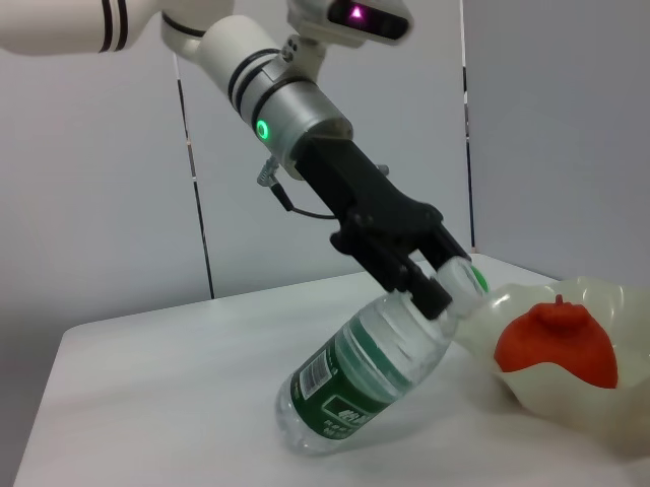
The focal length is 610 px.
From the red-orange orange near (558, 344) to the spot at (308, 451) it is 0.201 meters.
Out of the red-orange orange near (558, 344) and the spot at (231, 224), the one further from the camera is the spot at (231, 224).
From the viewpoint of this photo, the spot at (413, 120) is 0.889 meters away.
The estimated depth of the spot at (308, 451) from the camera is 0.444 meters.
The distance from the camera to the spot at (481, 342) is 0.516 meters.
